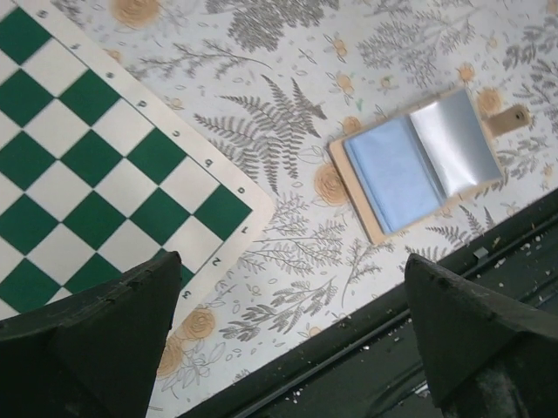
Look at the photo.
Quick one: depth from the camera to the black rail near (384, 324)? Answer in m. Around 0.347 m.
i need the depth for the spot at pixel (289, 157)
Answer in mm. Around 343 mm.
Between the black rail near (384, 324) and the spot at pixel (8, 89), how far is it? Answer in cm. Around 38.2 cm.
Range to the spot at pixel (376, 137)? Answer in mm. Around 344 mm.
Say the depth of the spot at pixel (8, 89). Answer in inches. Around 12.4 in.
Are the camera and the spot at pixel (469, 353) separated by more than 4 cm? Yes.
